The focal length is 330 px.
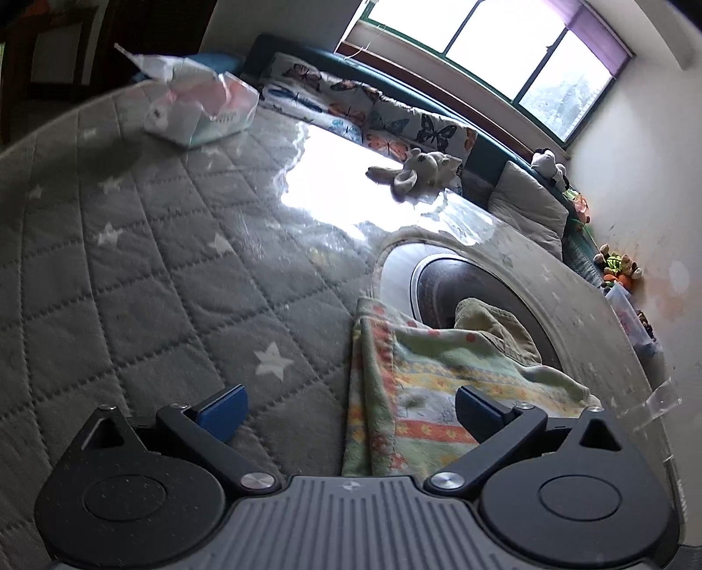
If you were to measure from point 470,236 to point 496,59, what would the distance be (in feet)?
8.24

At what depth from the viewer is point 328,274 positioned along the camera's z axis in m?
0.25

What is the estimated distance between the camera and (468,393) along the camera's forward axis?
0.421ft

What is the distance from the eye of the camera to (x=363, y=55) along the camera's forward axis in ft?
4.91

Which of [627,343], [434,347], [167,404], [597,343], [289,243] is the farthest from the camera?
[627,343]

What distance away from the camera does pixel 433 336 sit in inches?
9.17

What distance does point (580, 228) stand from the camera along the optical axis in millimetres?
1826

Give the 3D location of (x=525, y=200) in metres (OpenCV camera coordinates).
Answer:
(1.044, -0.647, 1.690)

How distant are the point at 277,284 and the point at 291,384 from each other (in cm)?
7.6

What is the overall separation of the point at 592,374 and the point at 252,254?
0.47 metres

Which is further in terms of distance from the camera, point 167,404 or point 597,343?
point 597,343

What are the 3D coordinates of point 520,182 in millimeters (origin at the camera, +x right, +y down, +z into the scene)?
(995, -745, 1650)

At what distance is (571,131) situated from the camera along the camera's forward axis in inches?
83.28

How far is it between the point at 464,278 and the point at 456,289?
0.109 ft

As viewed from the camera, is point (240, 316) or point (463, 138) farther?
point (463, 138)

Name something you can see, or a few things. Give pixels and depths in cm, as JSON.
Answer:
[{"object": "grey quilted star cover", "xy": [176, 272], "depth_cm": 18.8}, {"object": "plush toy", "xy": [413, 169], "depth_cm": 45.5}, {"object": "green patterned cloth", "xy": [439, 386], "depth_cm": 20.6}, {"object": "olive garment", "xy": [496, 325], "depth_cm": 28.1}, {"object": "tissue pack", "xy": [202, 110], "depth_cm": 25.9}, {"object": "round dark inset", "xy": [461, 281], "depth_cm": 35.3}]

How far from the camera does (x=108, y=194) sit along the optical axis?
19.9 centimetres

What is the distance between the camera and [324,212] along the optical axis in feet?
1.01
